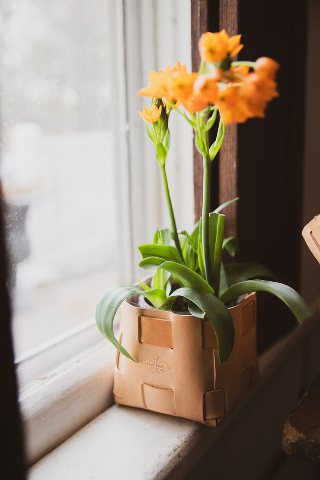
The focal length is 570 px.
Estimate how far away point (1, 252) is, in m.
0.459
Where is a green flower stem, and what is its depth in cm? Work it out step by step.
Position in the image: (206, 218)
Edge pixels: (206, 155), (209, 284)
Span in pixels = √((209 - 206)² + (284 - 155)²) = 129 px
Actual span ≈ 13.6 cm
Depth = focal length · actual span / span in pixels = 570 · 13.6 / 129 = 60.1 cm
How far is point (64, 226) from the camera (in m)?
0.716
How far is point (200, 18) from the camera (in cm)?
70.5
